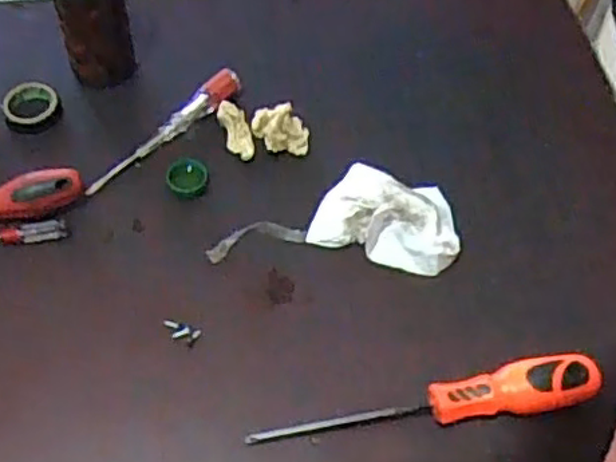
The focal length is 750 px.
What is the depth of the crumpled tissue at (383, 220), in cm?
57.2
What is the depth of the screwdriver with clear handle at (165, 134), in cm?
64.0
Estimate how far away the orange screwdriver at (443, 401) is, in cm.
48.2
